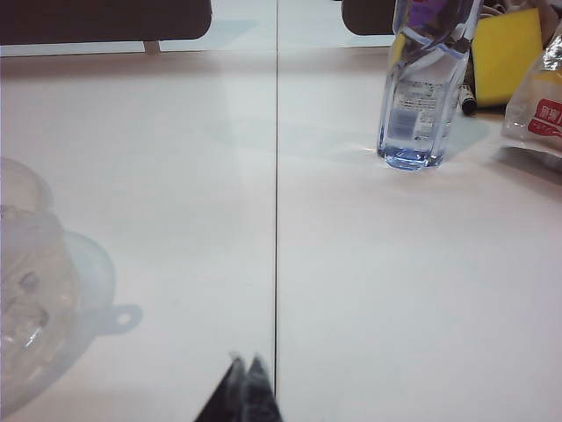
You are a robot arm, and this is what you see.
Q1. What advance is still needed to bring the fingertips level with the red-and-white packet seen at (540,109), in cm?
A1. roughly 27.6 centimetres

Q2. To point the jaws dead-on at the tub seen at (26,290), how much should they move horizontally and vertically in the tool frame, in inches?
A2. 5.1 inches left / 2.6 inches down

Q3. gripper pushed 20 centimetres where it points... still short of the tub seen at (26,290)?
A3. no

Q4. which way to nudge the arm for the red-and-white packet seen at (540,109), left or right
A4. right

